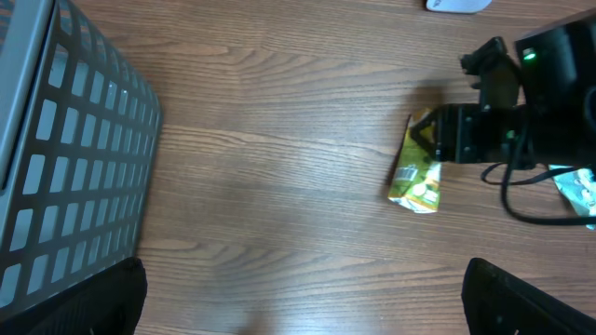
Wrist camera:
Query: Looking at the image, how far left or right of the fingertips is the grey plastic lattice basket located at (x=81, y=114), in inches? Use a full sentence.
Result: The left-right offset of the grey plastic lattice basket located at (x=81, y=114) with respect to the end effector is 7in to the left.
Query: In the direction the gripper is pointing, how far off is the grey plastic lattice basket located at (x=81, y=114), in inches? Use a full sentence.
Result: For the fingertips to be even with the grey plastic lattice basket located at (x=81, y=114), the arm must advance 6in.
